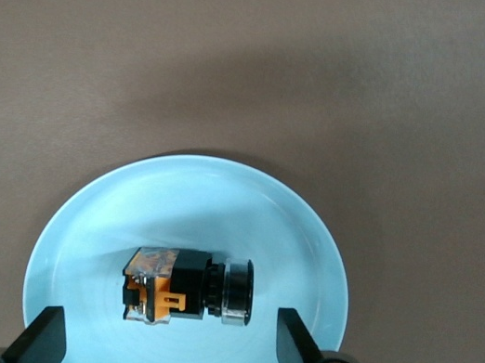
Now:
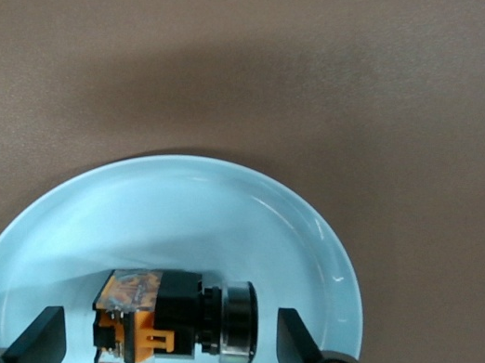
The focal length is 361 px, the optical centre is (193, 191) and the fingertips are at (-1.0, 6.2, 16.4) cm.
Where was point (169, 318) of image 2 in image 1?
[182, 285]
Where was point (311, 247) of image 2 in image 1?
[305, 235]
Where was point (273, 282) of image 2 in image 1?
[272, 262]
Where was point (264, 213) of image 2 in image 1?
[265, 205]
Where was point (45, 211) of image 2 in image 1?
[87, 198]
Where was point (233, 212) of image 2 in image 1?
[240, 202]
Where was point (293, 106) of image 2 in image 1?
[291, 112]
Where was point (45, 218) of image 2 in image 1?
[87, 204]
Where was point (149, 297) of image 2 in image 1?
[166, 268]
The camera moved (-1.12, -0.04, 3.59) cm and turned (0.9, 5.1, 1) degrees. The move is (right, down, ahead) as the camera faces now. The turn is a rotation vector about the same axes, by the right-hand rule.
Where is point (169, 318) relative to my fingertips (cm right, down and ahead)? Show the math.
Same point in image 1: (182, 285)
Lens distortion: small
Corrected for the turn = (182, 285) rotated by (-0.9, -5.1, -1) degrees = (151, 292)
Parallax in y = 292 - 318 = -26 px
Pixels from centre = 292 - 191 = 101 px
Depth = (focal length * move down - pixels from centre * move ahead) / parallax = (361 * (-0.04) - 101 * 3.59) / (-26) = (-14.44 - 362.59) / (-26) = -377.03 / (-26) = 14.5 cm
Right of the camera = (x - centre x) * depth / focal length = (169 - 193) * 14.5 / 361 = -1.0 cm
Down from the camera = (y - centre y) * depth / focal length = (318 - 191) * 14.5 / 361 = 5.1 cm
Offset = (right, down, depth) - fingertips = (-1.0, 5.1, 14.5) - (-1.0, 6.2, 16.4) = (0.0, -1.1, -1.9) cm
Would the fingertips close on that exact spot? maybe
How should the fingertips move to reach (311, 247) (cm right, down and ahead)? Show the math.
Same point in image 1: (305, 235)
Lens distortion: small
Corrected for the turn = (305, 235) rotated by (-0.9, -5.1, -1) degrees = (272, 238)
Parallax in x = 272 - 311 = -39 px
Pixels from centre = 272 - 193 = 79 px
Depth = (focal length * move right - pixels from centre * move ahead) / parallax = (361 * (-1.12) - 79 * 3.59) / (-39) = (-404.32 - 283.61) / (-39) = -687.93 / (-39) = 17.6 cm
Right of the camera = (x - centre x) * depth / focal length = (311 - 193) * 17.6 / 361 = 5.8 cm
Down from the camera = (y - centre y) * depth / focal length = (247 - 191) * 17.6 / 361 = 2.7 cm
Offset = (right, down, depth) - fingertips = (5.8, 2.7, 17.6) - (-1.0, 6.2, 16.4) = (6.8, -3.5, 1.2) cm
Would the fingertips close on that exact spot? no
